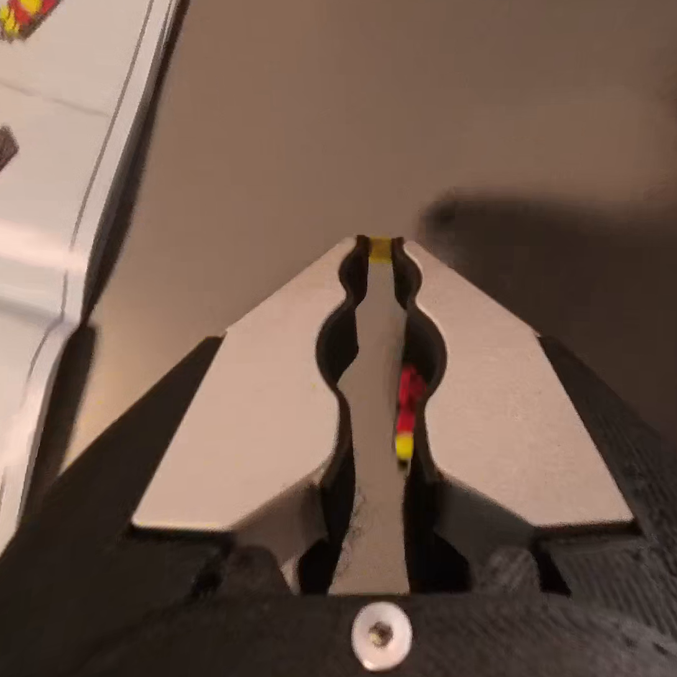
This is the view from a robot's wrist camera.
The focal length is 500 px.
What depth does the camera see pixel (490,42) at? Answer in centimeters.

17.7 centimeters from the camera.

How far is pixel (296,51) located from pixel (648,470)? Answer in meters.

Somewhere around 0.175 meters.

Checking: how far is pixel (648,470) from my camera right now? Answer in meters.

Close to 0.069 meters.

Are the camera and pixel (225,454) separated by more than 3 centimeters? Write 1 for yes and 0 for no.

1

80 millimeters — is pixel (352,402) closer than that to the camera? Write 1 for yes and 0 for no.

0

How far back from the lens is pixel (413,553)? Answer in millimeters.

It's roughly 201 millimeters from the lens.

